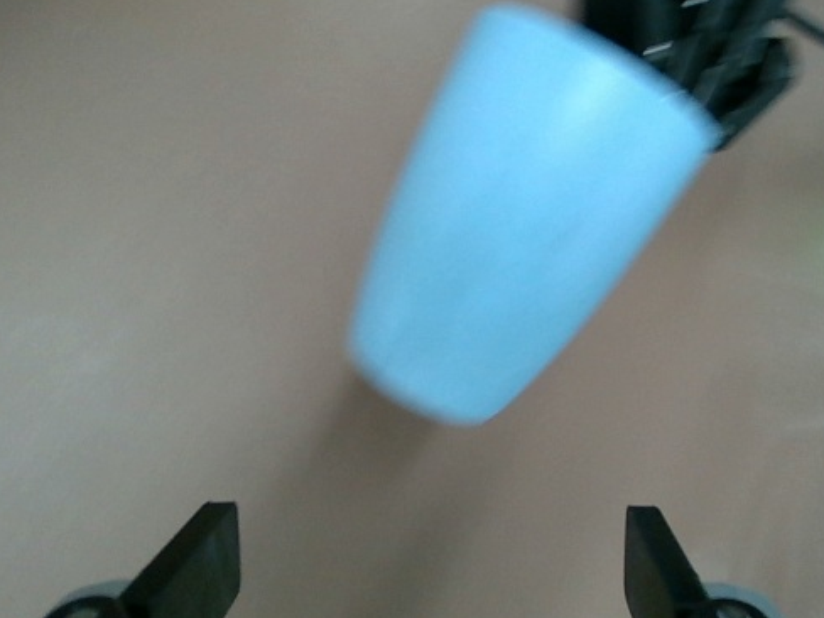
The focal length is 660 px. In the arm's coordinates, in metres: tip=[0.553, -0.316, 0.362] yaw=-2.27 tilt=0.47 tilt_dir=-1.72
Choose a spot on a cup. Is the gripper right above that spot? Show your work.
Cup: pixel (514, 220)
Spot straight below the gripper: (274, 420)
Error right in the picture: about 0.039 m
Error up in the picture: about 0.085 m
Picture right, in the arm's axes = (cos(yaw), sin(yaw)) = (cos(-2.27), sin(-2.27)) = (-0.644, -0.765)
Picture up, in the arm's axes = (-sin(yaw), cos(yaw)) = (0.765, -0.644)
Move = error right * picture right + error up * picture up = 0.039 * (-0.644, -0.765) + 0.085 * (0.765, -0.644) = (0.040, -0.085) m
Goal = tip + move = (0.553, -0.316) + (0.040, -0.085) = (0.593, -0.401) m
Length of the move = sqrt(0.040^2 + (-0.085)^2) = 0.094 m
Lined up (within 0.02 m)? 0.094 >= 0.02, so no
